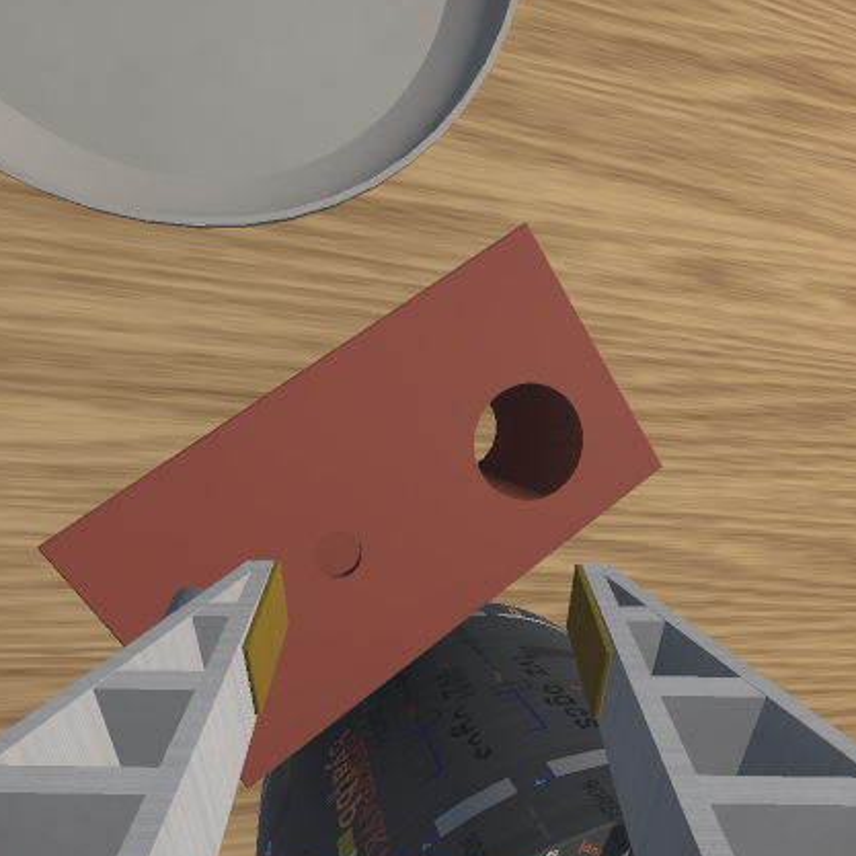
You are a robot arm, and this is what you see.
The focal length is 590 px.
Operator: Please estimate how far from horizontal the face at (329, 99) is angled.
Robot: 0 deg
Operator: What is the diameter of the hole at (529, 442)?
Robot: 31 mm
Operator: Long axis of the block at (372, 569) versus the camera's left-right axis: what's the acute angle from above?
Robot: 34 deg
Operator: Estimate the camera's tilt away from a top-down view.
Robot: 15 deg
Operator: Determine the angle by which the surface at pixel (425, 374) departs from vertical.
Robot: 90 deg
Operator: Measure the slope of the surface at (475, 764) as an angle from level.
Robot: 90 deg
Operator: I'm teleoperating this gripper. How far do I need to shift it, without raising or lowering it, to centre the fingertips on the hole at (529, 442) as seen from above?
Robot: 45 mm
